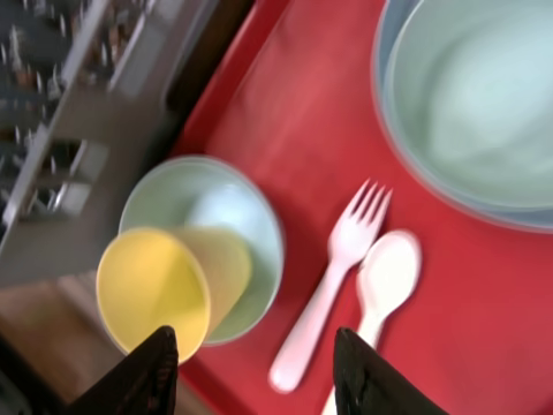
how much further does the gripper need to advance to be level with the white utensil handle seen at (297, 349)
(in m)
0.123
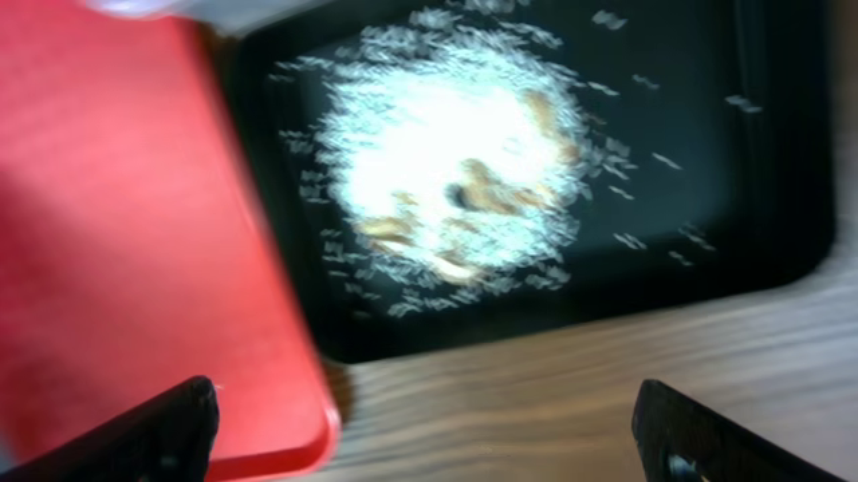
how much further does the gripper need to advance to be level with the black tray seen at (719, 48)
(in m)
0.161
